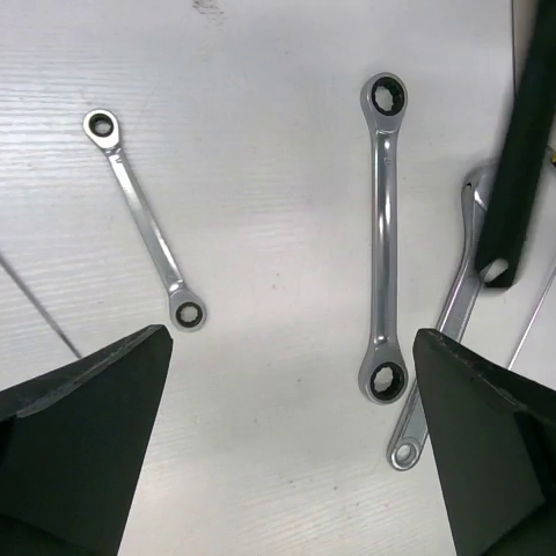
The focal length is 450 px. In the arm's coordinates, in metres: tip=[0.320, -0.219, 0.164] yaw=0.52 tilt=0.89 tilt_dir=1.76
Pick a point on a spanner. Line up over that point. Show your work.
Spanner: pixel (188, 309)
Spot straight below the gripper: (213, 299)
Error right in the picture ≈ -0.016 m
Error up in the picture ≈ -0.006 m
Picture right, in the arm's axes = (cos(yaw), sin(yaw)) = (cos(0.52), sin(0.52)) = (0.868, 0.497)
Picture up, in the arm's axes = (-sin(yaw), cos(yaw)) = (-0.497, 0.868)
Move = error right × picture right + error up × picture up = -0.016 × (0.868, 0.497) + (-0.006) × (-0.497, 0.868) = (-0.011, -0.013) m
Goal = tip + move = (0.320, -0.219) + (-0.011, -0.013) = (0.309, -0.232) m
Distance to move = √((-0.011)² + (-0.013)²) = 0.017 m
Lined up already (within 0.02 m)? 0.017 < 0.02, so yes
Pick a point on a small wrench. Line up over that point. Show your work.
Small wrench: pixel (409, 439)
Spot straight below the gripper: (213, 299)
Error right in the picture ≈ 0.146 m
Error up in the picture ≈ -0.110 m
Picture right, in the arm's axes = (cos(yaw), sin(yaw)) = (cos(0.52), sin(0.52)) = (0.868, 0.497)
Picture up, in the arm's axes = (-sin(yaw), cos(yaw)) = (-0.497, 0.868)
Move = error right × picture right + error up × picture up = 0.146 × (0.868, 0.497) + (-0.110) × (-0.497, 0.868) = (0.181, -0.023) m
Goal = tip + move = (0.320, -0.219) + (0.181, -0.023) = (0.501, -0.242) m
Distance to move = √(0.181² + (-0.023)²) = 0.182 m
Lined up already (within 0.02 m)? 0.182 ≥ 0.02, so no
